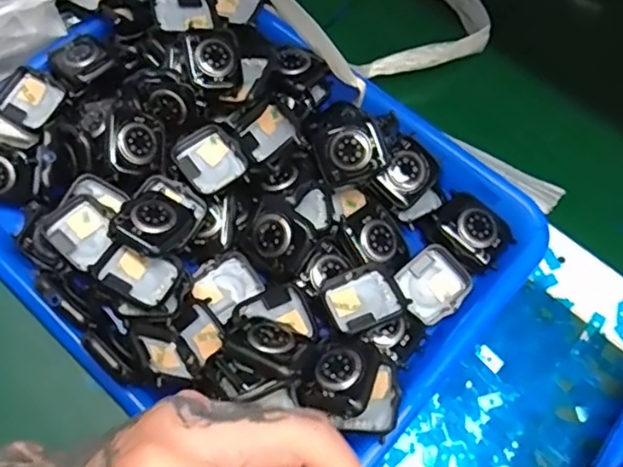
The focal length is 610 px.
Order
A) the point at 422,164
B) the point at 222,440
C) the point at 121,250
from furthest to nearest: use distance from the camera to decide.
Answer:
the point at 422,164, the point at 121,250, the point at 222,440

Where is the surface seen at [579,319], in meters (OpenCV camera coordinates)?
(0.161, 0.051, 0.380)

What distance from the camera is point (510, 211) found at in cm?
38.3

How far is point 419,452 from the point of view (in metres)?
0.339

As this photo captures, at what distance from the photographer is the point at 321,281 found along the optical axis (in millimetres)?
360

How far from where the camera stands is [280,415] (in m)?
0.202

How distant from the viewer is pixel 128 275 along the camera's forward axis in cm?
33.9

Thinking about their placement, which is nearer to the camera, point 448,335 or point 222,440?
point 222,440

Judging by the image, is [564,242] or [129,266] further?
[564,242]

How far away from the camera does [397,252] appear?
1.217 ft

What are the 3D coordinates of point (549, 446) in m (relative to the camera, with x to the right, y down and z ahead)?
(0.131, 0.118, 0.350)

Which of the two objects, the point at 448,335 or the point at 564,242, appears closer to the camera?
the point at 448,335

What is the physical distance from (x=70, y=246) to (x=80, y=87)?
10.8 centimetres

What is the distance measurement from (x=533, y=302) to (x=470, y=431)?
89 mm

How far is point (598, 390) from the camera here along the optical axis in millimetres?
361

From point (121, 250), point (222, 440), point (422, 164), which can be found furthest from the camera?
point (422, 164)

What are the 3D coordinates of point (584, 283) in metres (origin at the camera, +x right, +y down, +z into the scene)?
(0.168, 0.031, 0.389)

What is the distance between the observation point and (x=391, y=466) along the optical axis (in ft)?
1.105

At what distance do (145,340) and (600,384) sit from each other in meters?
0.260

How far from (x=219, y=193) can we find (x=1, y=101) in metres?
0.159

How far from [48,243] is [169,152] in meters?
0.089

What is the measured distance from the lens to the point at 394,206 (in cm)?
38.4

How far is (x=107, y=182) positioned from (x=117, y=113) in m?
0.042
